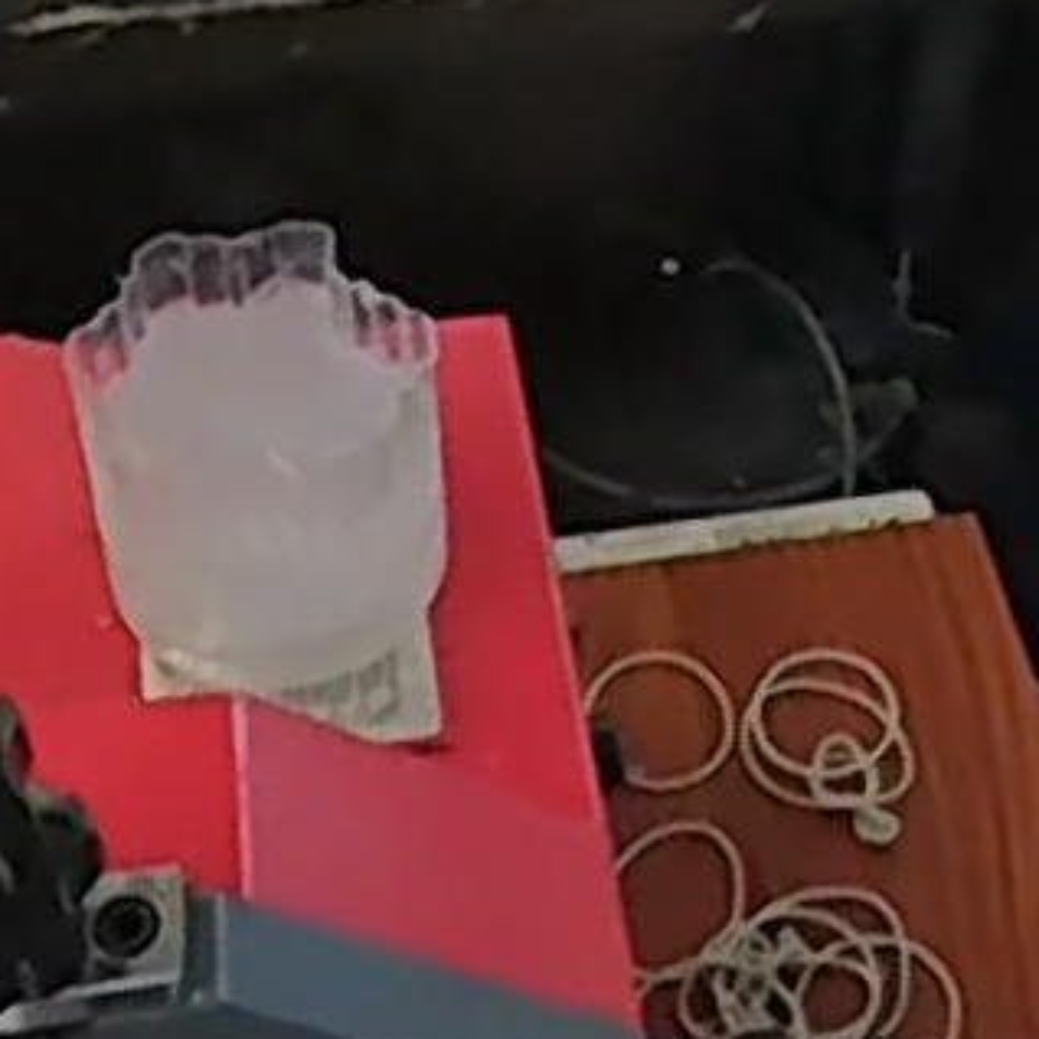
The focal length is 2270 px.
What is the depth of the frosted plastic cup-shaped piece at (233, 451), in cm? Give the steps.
Edges: (302, 221), (302, 716)
Physical size ~ 10.7 cm
Apparent size = 716 - 221 = 495 px
Depth = focal length * physical size / apparent size = 2270 * 10.7 / 495 = 49.1 cm
